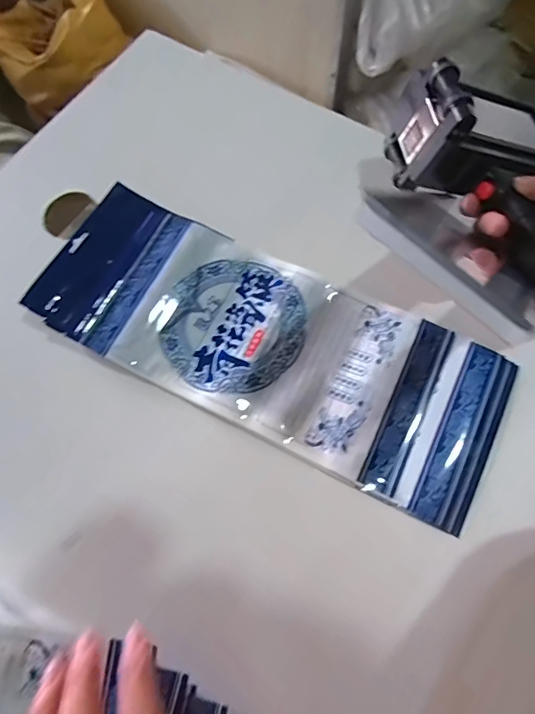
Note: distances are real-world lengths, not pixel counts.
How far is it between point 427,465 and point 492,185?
0.220 metres

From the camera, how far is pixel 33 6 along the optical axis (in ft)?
4.161

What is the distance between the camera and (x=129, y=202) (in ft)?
1.376

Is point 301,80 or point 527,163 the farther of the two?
point 301,80

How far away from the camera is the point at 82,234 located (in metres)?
0.401

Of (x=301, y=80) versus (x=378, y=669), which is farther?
(x=301, y=80)

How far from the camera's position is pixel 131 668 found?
0.210 m

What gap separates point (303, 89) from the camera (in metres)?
1.176

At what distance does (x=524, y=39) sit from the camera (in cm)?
131.5

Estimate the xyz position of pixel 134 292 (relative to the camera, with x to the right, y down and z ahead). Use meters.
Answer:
(-0.118, -0.057, 0.388)

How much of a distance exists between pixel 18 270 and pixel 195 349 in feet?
0.791

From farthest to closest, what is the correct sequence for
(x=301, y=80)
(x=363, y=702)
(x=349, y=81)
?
(x=301, y=80) > (x=349, y=81) > (x=363, y=702)

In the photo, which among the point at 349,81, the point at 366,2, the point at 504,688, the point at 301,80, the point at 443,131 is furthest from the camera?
the point at 301,80

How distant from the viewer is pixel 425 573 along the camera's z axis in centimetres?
33.7

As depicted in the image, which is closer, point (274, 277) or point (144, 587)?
point (144, 587)

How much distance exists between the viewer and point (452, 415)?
347 millimetres

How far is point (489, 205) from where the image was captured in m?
0.341

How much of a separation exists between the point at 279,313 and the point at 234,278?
2.23 inches

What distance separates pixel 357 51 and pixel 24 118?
3.295 ft

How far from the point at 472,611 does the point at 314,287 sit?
277mm

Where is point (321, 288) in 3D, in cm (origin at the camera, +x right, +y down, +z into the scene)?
(4.7, -6.0, 38.9)

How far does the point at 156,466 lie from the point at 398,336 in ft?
0.763

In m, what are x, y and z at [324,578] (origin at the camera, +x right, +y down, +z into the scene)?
(0.044, 0.169, 0.335)
